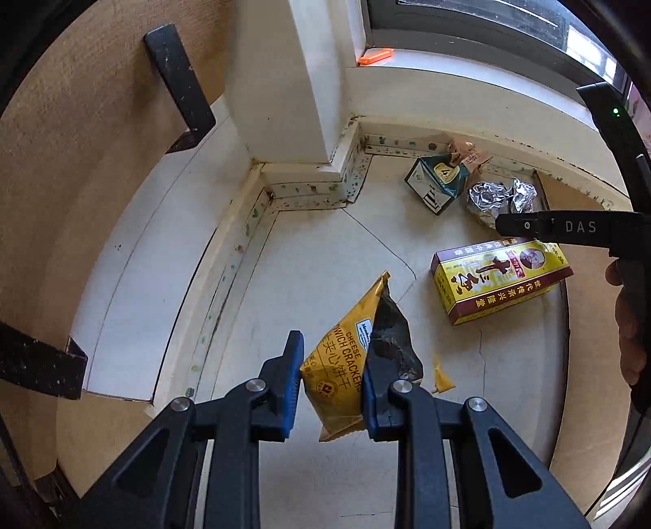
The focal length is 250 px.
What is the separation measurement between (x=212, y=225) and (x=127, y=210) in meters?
0.096

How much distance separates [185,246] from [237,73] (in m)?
0.156

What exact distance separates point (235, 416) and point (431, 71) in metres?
0.326

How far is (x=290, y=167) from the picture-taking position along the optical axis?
245 mm

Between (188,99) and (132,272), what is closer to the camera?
(188,99)

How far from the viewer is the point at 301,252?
0.241 meters

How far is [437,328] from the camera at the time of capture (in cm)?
18.6

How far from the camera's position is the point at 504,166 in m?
0.245

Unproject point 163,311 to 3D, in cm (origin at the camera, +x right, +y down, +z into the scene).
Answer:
(-13.0, 2.9, 17.1)

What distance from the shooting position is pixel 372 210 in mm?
249

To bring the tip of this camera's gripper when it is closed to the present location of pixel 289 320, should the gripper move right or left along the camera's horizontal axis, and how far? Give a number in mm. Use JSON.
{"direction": "left", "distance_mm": 30}

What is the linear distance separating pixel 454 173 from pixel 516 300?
133mm

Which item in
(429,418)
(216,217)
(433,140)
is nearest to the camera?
(429,418)

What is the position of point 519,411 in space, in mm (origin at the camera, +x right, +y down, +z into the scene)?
(162, 113, 138)

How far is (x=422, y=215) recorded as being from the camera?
236mm

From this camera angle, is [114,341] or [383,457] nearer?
[114,341]

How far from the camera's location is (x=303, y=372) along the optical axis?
93 millimetres

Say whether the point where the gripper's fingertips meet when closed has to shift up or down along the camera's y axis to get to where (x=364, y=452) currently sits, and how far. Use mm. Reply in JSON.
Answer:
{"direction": "down", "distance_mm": 99}

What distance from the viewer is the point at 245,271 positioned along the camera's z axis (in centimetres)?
24.0

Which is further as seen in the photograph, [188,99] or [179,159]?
[179,159]

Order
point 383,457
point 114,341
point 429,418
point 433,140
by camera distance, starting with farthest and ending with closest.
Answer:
point 433,140 → point 383,457 → point 114,341 → point 429,418

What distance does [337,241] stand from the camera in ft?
0.783

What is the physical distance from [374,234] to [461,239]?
0.286 ft

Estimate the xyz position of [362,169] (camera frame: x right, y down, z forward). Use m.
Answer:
(0.044, -0.125, 0.276)

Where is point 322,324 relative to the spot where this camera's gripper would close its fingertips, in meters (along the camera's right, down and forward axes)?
(-0.001, 0.005, 0.075)

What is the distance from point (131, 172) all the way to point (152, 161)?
0.064 ft

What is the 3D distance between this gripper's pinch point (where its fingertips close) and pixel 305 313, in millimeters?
83
